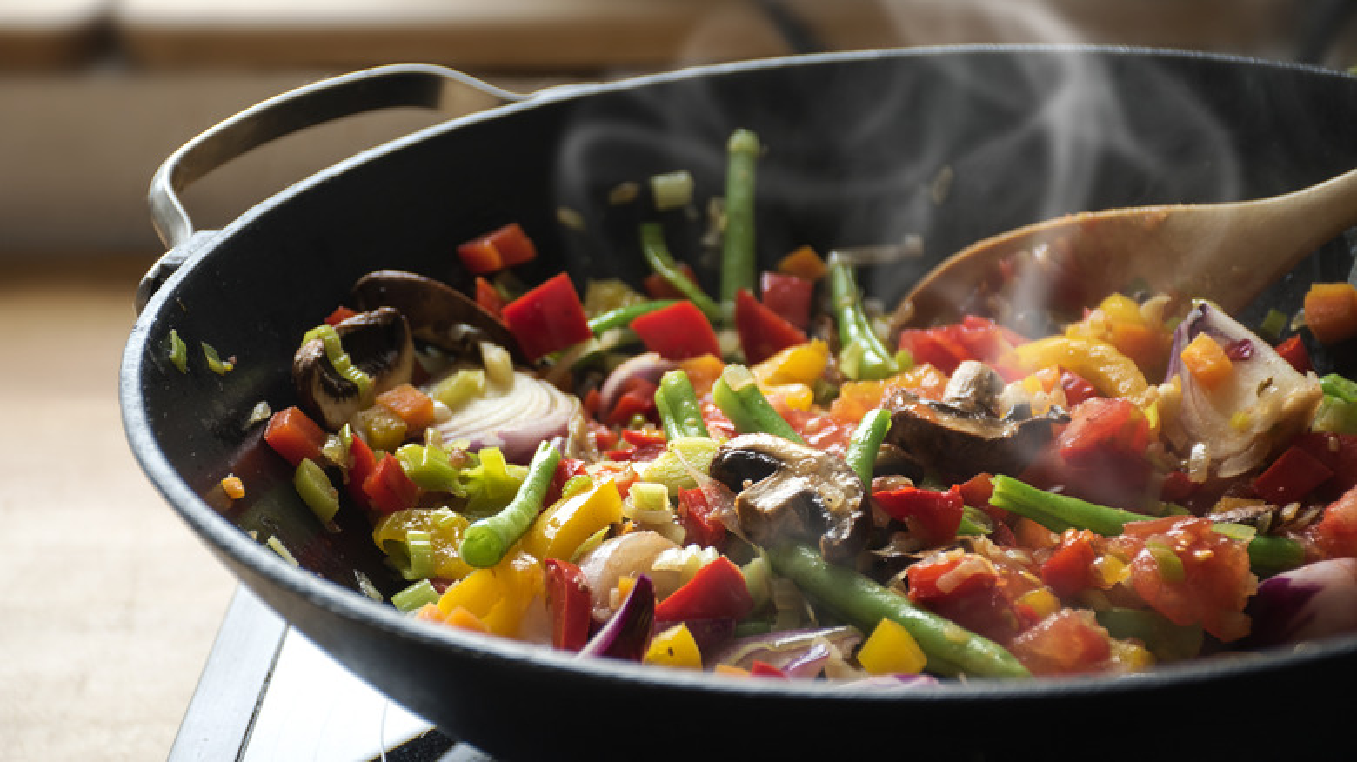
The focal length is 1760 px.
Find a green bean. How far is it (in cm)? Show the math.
Position in the image: (1119, 517)
Opposite edges: (990, 496), (1303, 559)
Size in the image = sqrt((1303 - 990)^2 + (559 - 496)^2) = 319 px
Actual size: about 6.5 cm
Distance from the camera = focal length * actual size / size in the image = 1760 * 6.5 / 319 = 35.9 cm
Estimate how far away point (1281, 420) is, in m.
0.369
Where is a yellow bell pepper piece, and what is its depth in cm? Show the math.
Position in the image: (1086, 362)
Opposite edges: (1018, 345), (1149, 385)
Size in the image = sqrt((1149 - 1018)^2 + (385 - 345)^2) = 137 px
Actual size: about 3.1 cm
Distance from the camera = focal length * actual size / size in the image = 1760 * 3.1 / 137 = 39.8 cm
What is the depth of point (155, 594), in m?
0.473
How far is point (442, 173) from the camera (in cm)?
42.8
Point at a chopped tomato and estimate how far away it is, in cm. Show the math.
Position in the image: (1190, 573)
Opposite edges: (1126, 526), (1248, 618)
Size in the image = sqrt((1248 - 1126)^2 + (618 - 526)^2) = 153 px
Actual size: about 2.9 cm
Distance from the camera = focal length * actual size / size in the image = 1760 * 2.9 / 153 = 33.4 cm
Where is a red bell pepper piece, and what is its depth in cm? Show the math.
Position in the image: (708, 595)
Opposite edges: (655, 613), (747, 585)
Size in the image = sqrt((747 - 655)^2 + (613 - 585)^2) = 96 px
Actual size: about 1.8 cm
Distance from the camera = focal length * actual size / size in the image = 1760 * 1.8 / 96 = 33.0 cm
